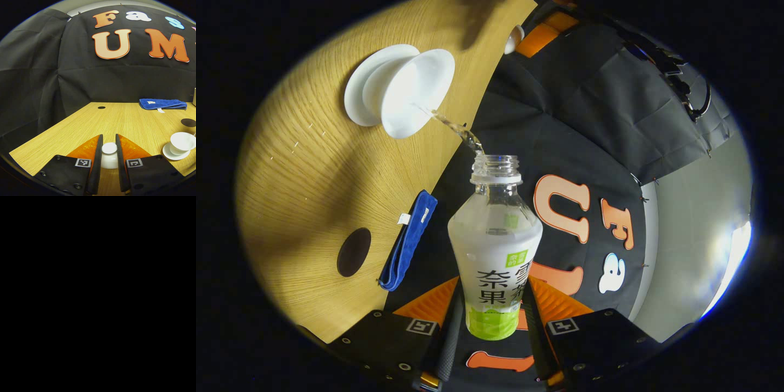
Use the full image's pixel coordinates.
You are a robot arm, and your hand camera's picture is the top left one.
Prompt: Depth to pixel [161, 152], please. [cm] Just the number.
Response: 13.8

Prompt: What's the spatial distance between pixel [163, 122] and the wood-grain table at [124, 119] (cm)? Just the number.
Response: 19.5

Prompt: Which is farther out, the folded blue towel at [162, 104] or the wooden table at [102, 122]?
Response: folded blue towel

Prompt: Tell me if the black cloth wall at [42, 76] is farther away than the wood-grain table at [124, 119]. (Y/N)
Response: Y.

